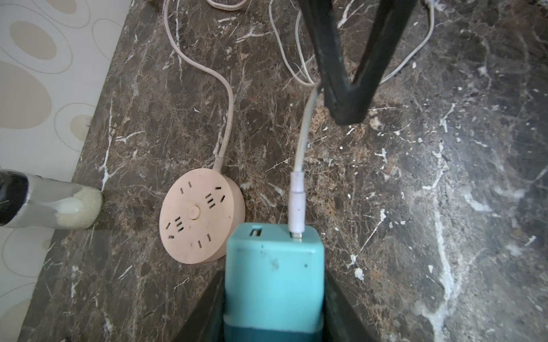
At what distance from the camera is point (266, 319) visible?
74 mm

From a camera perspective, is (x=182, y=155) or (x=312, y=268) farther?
(x=182, y=155)

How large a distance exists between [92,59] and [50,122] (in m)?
0.17

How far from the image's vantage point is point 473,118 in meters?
0.18

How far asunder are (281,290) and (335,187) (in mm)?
150

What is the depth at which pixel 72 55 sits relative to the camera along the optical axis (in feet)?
1.33

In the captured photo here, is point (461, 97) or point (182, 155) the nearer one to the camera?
point (461, 97)

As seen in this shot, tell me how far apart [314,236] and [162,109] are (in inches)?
13.71

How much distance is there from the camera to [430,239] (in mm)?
169

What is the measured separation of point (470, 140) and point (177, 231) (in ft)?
1.02

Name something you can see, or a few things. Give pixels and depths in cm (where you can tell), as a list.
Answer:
- small jar (59, 207): 26.6 cm
- white cable (298, 148)

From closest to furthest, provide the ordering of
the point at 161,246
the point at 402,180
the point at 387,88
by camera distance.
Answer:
the point at 402,180, the point at 387,88, the point at 161,246

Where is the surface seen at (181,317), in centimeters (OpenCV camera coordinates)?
(-10.3, 15.9, 22.0)

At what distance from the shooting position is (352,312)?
0.220 ft

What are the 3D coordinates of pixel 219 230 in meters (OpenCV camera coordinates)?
(-0.055, 0.060, 0.203)

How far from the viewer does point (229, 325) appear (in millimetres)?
75

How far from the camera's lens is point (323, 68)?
0.08 meters

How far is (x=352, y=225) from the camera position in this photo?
0.19 m
